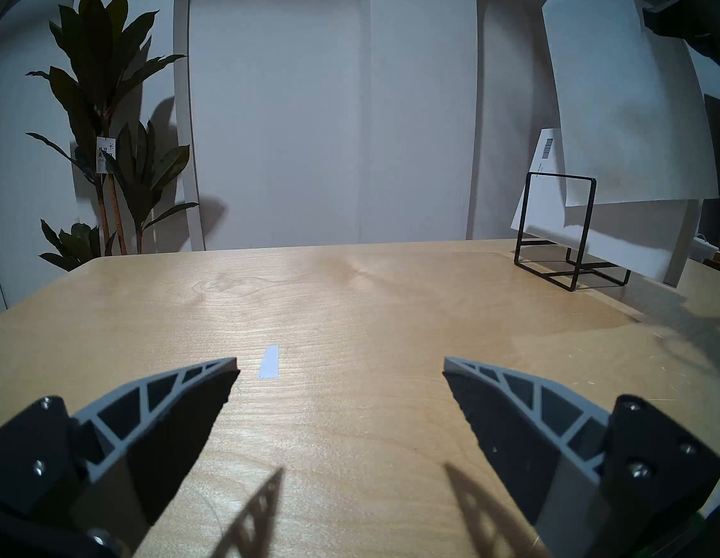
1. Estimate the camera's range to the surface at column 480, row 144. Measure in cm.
159.6
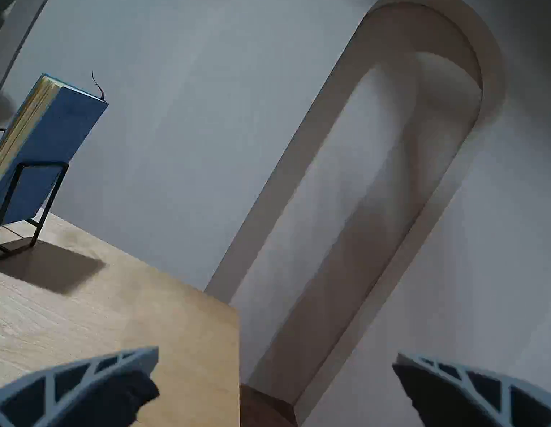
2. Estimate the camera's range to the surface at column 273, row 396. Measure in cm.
185.2
